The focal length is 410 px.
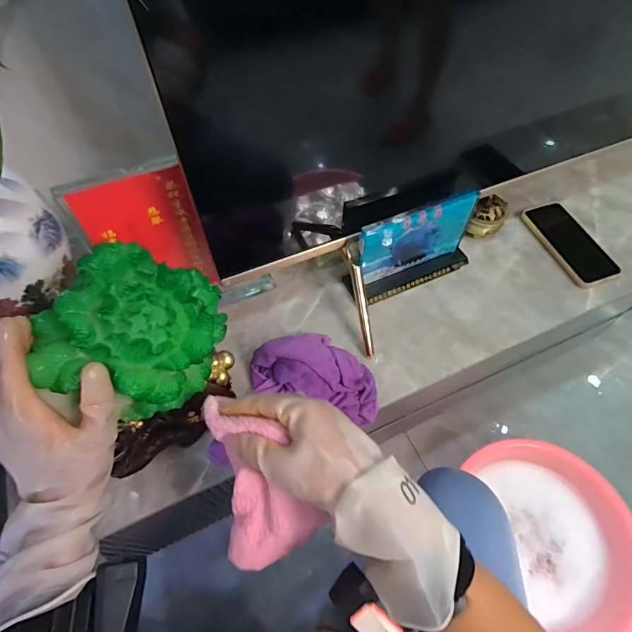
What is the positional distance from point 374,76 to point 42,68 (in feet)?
4.75

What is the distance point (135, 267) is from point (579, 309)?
610mm

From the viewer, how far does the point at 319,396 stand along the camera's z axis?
1.707 ft

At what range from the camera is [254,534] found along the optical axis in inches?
13.16

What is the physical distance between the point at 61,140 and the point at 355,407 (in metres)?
0.48

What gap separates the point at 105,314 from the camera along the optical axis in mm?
345

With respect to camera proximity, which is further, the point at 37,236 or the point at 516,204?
the point at 516,204

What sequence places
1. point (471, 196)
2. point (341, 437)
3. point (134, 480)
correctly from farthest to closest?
point (471, 196) > point (134, 480) > point (341, 437)

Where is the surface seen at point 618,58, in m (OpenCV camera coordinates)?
(0.985, -0.840, 1.337)

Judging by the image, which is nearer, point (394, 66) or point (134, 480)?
point (134, 480)

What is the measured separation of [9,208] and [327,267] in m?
0.40

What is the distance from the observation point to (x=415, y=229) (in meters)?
0.56

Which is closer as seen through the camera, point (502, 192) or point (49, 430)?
point (49, 430)

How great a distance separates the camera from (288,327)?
1.970 ft

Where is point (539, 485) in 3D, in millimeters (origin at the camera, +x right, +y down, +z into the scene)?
(438, 333, 806)

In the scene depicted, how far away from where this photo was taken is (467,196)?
0.56 m

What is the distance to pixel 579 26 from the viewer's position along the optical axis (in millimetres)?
1478

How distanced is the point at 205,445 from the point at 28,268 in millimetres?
274

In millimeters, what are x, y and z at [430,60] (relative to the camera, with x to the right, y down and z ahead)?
(387, -862, 1383)

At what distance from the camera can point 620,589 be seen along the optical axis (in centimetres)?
67.0

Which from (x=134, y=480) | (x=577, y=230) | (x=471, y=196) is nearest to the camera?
(x=134, y=480)

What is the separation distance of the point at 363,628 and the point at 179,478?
0.28 m

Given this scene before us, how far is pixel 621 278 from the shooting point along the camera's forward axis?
0.64 m
